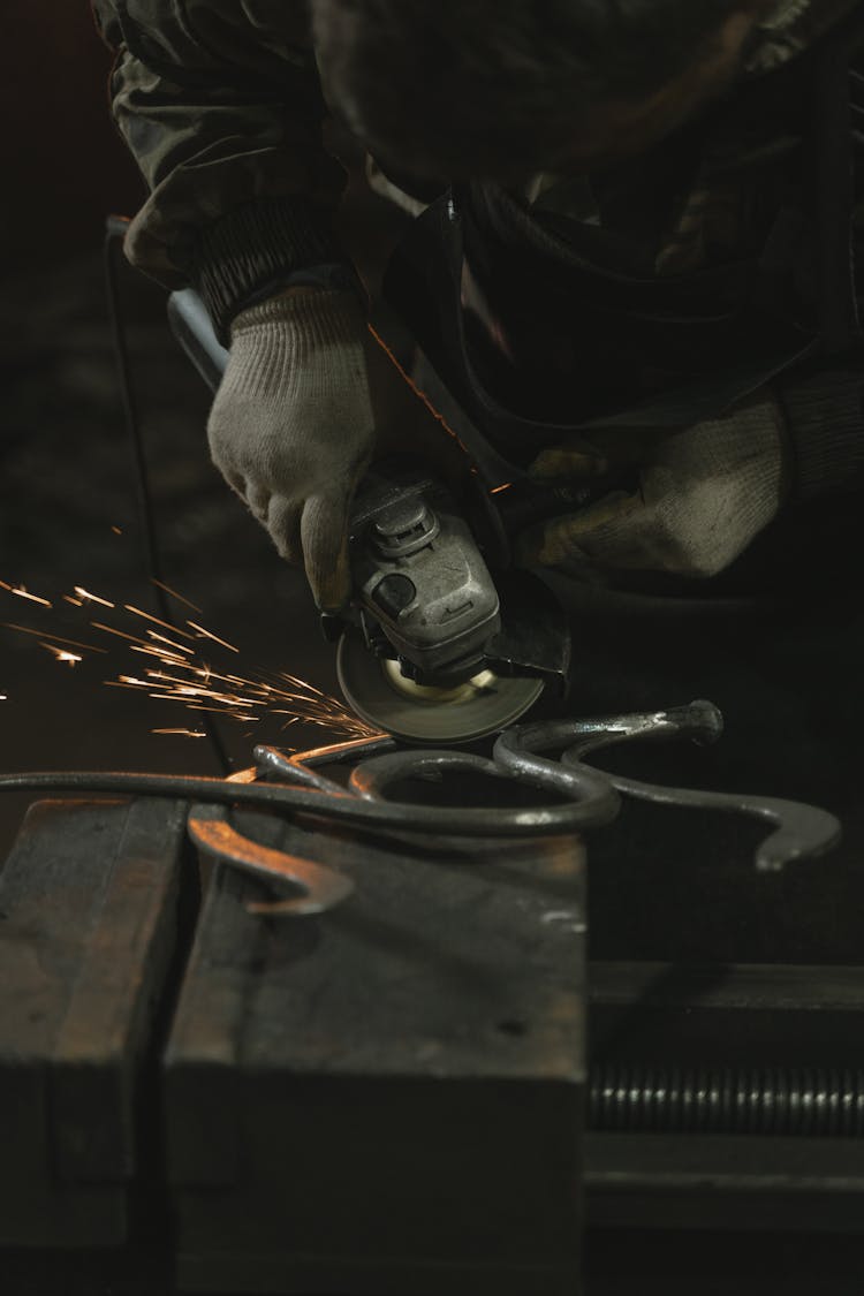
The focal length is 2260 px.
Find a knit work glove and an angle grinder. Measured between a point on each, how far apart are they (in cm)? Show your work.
Knit work glove: pixel (298, 426), depth ≈ 133.0 cm
Angle grinder: pixel (429, 592), depth ≈ 126.9 cm
Difference in the image plane ≈ 12.6 cm
Depth difference = 133.0 - 126.9 = 6.1 cm
Straight-line distance = √(difference in the image plane² + depth difference²) = √(12.6² + 6.1²) = 14.0 cm
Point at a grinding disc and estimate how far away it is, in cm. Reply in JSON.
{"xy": [429, 703], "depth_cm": 138.2}
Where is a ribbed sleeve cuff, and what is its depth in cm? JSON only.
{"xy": [267, 257], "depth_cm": 134.0}
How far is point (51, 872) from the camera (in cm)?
105.0
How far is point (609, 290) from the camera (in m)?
1.337
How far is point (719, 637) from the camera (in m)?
1.518
